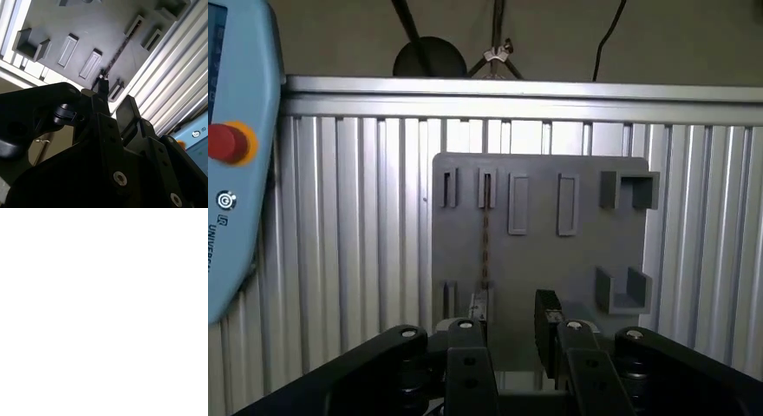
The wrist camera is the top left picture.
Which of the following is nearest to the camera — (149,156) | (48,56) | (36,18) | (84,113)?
(149,156)

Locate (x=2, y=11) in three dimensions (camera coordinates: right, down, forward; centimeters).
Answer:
(-16.4, -14.9, 27.8)

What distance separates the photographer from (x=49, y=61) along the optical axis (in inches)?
12.14

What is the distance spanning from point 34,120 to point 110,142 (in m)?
0.035

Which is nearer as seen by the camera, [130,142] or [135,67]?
[130,142]

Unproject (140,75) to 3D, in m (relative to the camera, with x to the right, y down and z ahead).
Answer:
(0.070, -0.055, 0.327)

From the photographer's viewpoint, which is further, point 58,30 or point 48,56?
point 48,56

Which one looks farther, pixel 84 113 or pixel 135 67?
pixel 135 67

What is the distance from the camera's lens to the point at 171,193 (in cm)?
6.5

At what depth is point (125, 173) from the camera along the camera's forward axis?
0.067m

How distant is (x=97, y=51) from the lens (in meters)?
0.298

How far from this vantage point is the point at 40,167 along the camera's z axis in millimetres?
64

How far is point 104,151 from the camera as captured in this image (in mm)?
72

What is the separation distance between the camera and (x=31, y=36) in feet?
0.952

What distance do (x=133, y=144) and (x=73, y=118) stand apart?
0.133 feet

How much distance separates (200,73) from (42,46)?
11.32 inches

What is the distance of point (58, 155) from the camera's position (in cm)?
7.2

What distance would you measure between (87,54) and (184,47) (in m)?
0.173

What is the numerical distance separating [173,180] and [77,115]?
6.2cm

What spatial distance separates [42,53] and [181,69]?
0.252 m

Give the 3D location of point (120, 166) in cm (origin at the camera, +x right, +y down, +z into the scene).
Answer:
(0.7, 2.5, 6.8)

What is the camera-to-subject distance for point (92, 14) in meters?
0.270

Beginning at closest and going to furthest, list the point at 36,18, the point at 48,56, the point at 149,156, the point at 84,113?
1. the point at 149,156
2. the point at 84,113
3. the point at 36,18
4. the point at 48,56
